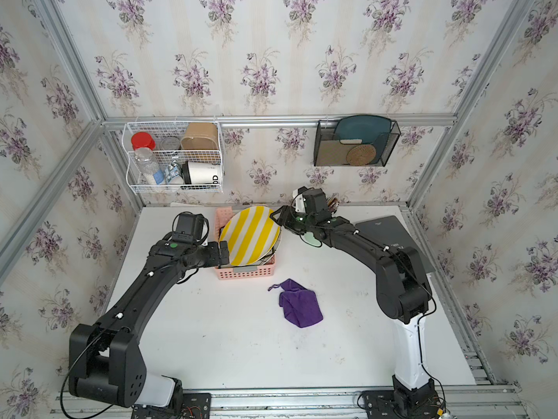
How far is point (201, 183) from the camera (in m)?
0.96
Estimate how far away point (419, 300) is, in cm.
57.2
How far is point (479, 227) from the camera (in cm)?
89.9
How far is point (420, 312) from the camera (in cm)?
59.0
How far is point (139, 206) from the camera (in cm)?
123.5
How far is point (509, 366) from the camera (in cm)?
79.2
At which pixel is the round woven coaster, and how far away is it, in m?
(358, 155), 0.991 m
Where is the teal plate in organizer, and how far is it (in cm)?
(352, 129), 93.9 cm
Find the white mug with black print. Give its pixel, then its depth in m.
(192, 172), 0.950 m
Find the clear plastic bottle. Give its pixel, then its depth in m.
(146, 163), 0.876 m
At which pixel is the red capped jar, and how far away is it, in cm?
(138, 140), 93.3 cm
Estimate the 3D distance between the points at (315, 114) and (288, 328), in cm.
71.6
